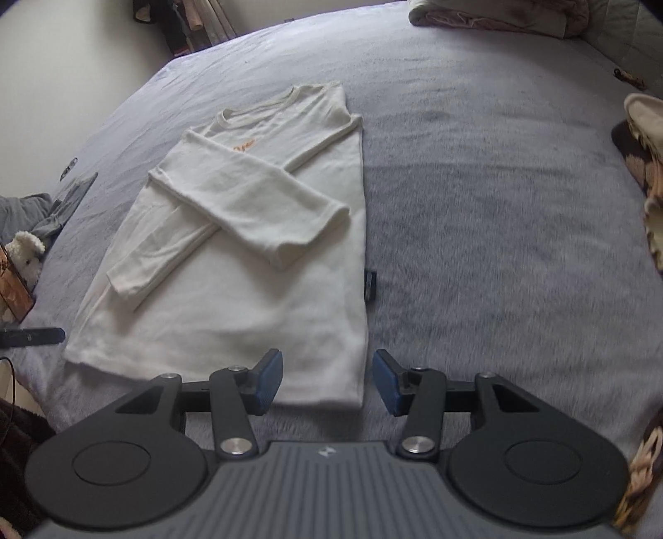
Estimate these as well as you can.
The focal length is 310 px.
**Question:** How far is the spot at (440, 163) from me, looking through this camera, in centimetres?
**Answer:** around 27.5 cm

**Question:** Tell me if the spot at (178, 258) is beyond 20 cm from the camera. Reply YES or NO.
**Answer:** YES

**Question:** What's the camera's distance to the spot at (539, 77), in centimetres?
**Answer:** around 33.9 cm

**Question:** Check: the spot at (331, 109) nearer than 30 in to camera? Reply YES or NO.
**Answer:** YES

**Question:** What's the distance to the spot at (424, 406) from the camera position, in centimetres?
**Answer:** around 7.5 cm

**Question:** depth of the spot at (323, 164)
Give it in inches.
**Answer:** around 12.4 in

